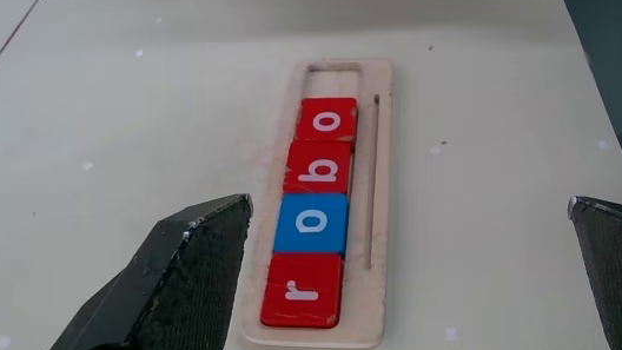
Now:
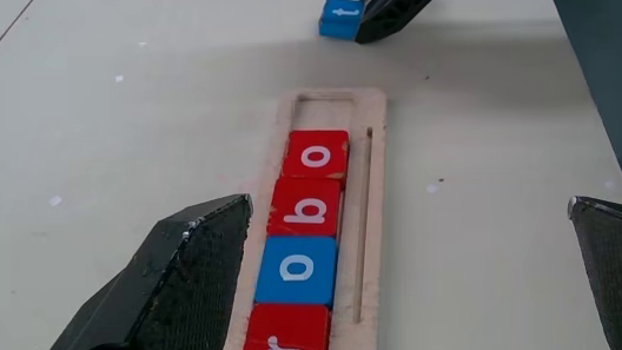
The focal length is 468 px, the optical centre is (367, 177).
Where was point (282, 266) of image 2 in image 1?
[297, 220]
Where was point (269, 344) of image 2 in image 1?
[288, 287]
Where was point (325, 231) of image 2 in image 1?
[337, 188]
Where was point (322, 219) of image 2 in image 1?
[333, 178]
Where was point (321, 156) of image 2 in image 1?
[331, 121]
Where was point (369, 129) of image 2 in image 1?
[376, 96]
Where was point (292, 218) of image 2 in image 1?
[306, 177]
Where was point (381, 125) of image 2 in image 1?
[387, 92]
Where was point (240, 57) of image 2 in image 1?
[253, 30]
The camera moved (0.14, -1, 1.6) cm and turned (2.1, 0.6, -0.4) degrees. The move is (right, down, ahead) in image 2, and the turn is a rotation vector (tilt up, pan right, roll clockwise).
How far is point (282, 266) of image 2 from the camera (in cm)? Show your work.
In image 1: (297, 220)
Lens distortion: small
Without the rotation = (297, 220) rotated by (-2.1, -0.6, 0.4) degrees = (291, 237)
Disparity in y = 237 − 266 = -29 px
Pixels from centre = 237 − 177 = 60 px
Depth = (focal length × move down − pixels from centre × move ahead) / disparity = (468 × (-1) − 60 × 1.6) / (-29) = (-468 − 96) / (-29) = -564 / (-29) = 19.4 cm
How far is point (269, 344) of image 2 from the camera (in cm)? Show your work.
In image 1: (288, 287)
Lens distortion: small
Without the rotation = (288, 287) rotated by (-2.1, -0.6, 0.4) degrees = (281, 305)
Disparity in y = 305 − 344 = -39 px
Pixels from centre = 305 − 177 = 128 px
Depth = (focal length × move down − pixels from centre × move ahead) / disparity = (468 × (-1) − 128 × 1.6) / (-39) = (-468 − 204.8) / (-39) = -672.8 / (-39) = 17.3 cm
